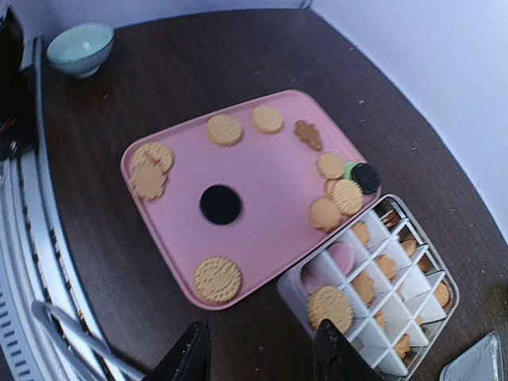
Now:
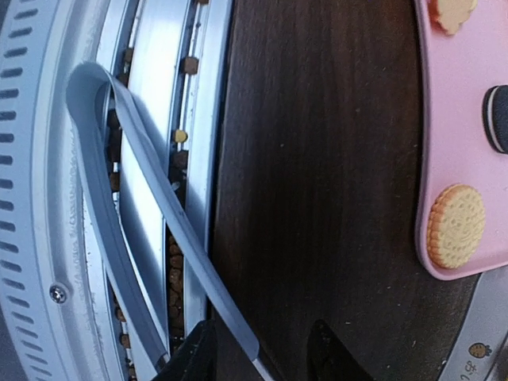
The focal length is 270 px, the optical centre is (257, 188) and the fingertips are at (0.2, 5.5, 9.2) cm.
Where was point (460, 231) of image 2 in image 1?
[215, 281]
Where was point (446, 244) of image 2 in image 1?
[209, 293]
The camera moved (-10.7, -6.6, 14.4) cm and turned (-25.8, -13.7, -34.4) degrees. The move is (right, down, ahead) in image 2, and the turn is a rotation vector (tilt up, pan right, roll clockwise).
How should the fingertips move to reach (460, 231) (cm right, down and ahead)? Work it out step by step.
In image 1: (215, 281)
Lens distortion: too large to triangulate
Estimated depth: about 12.2 cm
Right of the camera: about 11.5 cm
Down from the camera: about 2.4 cm
Offset = (right, down, depth) - fingertips = (11.5, 2.4, 12.2) - (0.2, 5.5, 9.2) = (11.3, -3.1, 3.0) cm
Would the fingertips close on that exact spot? no
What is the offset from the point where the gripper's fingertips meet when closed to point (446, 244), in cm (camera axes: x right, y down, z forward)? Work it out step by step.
In image 1: (209, 293)
Lens distortion: too large to triangulate
Estimated depth: about 12.1 cm
Right of the camera: about 10.4 cm
Down from the camera: about 3.1 cm
Offset = (right, down, depth) - fingertips = (10.4, 3.1, 12.1) - (0.2, 5.5, 9.2) = (10.2, -2.4, 2.9) cm
Would the fingertips close on that exact spot? no
